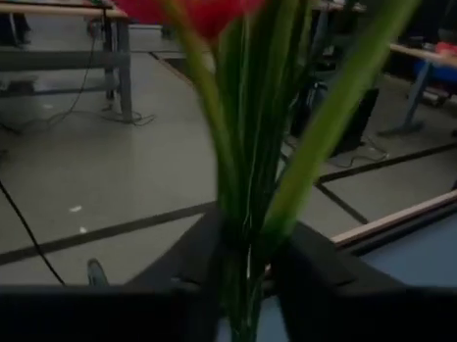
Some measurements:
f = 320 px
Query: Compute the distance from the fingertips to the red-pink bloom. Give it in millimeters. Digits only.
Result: 68
